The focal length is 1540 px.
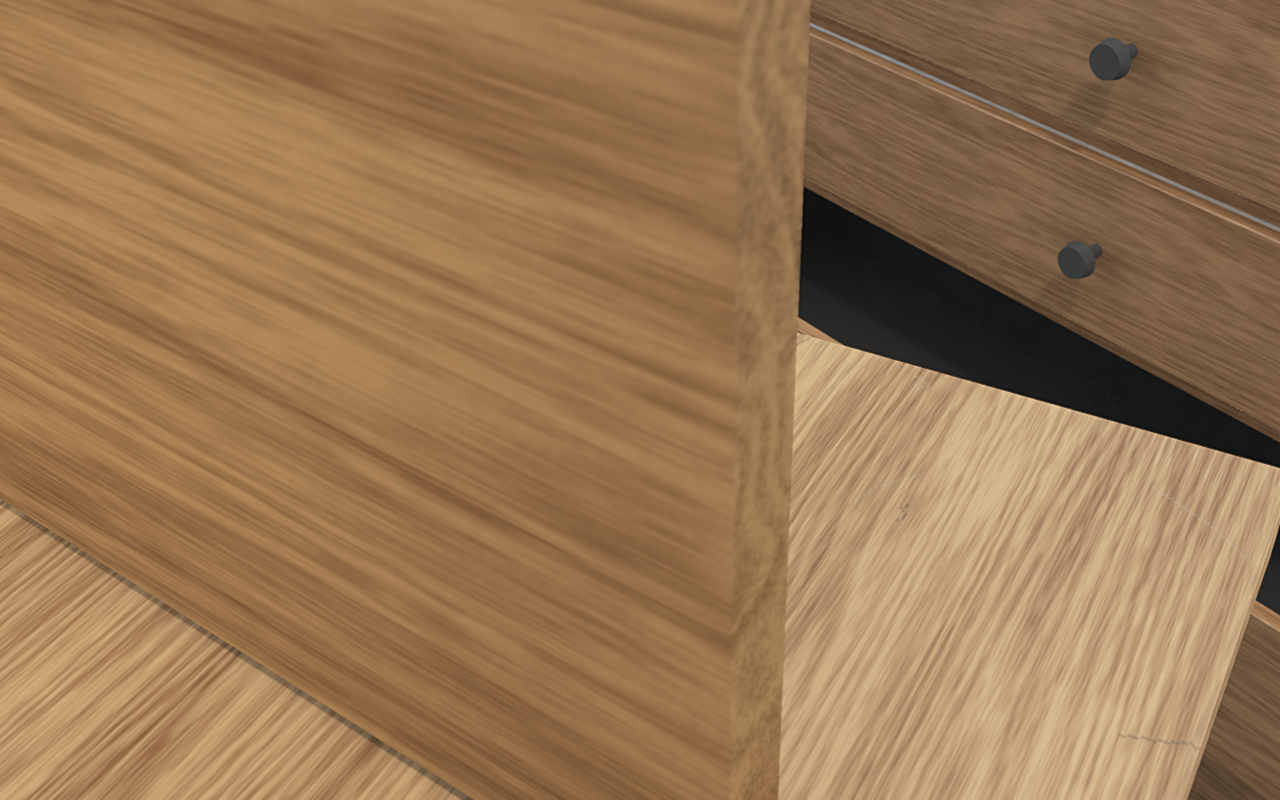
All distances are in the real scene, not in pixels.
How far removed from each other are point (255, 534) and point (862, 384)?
0.17 metres

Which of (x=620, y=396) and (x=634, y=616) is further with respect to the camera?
(x=634, y=616)

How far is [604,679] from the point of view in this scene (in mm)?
234

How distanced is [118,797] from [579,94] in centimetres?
18.3

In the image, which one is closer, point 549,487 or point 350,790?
point 549,487

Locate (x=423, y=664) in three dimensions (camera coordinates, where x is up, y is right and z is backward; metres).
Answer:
(-0.046, -0.038, -0.268)

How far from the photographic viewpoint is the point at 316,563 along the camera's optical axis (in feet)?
0.90

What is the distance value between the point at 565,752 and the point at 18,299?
0.456 ft

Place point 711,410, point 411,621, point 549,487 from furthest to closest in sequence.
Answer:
point 411,621, point 549,487, point 711,410

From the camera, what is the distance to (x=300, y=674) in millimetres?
302

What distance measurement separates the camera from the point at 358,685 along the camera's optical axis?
0.29 m

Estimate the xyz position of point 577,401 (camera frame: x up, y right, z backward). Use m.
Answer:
(0.000, -0.008, -0.204)

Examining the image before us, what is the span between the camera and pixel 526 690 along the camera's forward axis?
0.823 ft

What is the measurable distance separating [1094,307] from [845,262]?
0.41 m

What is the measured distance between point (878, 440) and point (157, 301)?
17.8 centimetres

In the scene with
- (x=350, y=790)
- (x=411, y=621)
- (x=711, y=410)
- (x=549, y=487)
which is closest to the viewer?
(x=711, y=410)

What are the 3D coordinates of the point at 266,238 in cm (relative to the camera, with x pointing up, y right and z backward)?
(2.4, -5.6, -23.1)

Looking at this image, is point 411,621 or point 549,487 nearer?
point 549,487

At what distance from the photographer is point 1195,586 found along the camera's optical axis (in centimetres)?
32.6

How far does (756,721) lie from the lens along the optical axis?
0.747 ft

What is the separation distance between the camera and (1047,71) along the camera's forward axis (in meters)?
1.06

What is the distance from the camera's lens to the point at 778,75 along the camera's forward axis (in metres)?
0.17

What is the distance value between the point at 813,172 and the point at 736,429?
1147 millimetres
